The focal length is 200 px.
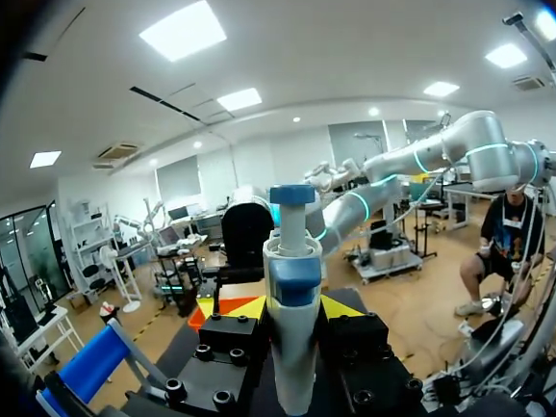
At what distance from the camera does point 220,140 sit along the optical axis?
15.255 feet

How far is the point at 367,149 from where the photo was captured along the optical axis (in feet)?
16.625

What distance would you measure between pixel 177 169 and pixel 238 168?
1.959m

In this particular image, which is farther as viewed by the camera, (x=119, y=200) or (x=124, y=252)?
(x=119, y=200)

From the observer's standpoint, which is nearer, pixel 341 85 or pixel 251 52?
pixel 251 52

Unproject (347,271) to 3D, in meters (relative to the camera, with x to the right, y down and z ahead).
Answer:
(0.857, 0.770, 2.336)

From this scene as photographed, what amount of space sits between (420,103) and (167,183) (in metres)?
7.077

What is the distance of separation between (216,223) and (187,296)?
3.168 meters

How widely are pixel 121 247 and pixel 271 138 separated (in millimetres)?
4763

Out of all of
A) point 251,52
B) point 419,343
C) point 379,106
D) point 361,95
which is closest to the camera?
point 419,343

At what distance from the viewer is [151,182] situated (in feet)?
18.348

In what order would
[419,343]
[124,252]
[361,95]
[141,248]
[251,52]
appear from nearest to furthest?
[419,343] → [251,52] → [124,252] → [141,248] → [361,95]

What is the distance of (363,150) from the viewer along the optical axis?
5.083 metres

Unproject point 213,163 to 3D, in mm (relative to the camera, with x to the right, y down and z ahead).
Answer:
(-1818, -1272, 5426)

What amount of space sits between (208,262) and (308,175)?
2.537m

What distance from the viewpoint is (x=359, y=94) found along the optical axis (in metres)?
3.180

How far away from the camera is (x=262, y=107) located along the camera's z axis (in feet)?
11.106

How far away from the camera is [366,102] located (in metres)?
3.350

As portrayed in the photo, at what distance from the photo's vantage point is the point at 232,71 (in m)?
1.976

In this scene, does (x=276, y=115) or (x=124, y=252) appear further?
(x=276, y=115)

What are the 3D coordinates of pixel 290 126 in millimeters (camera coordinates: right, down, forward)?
(276, -2038, 4796)

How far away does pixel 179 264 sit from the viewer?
2.704m

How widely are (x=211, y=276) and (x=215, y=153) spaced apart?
5632 mm
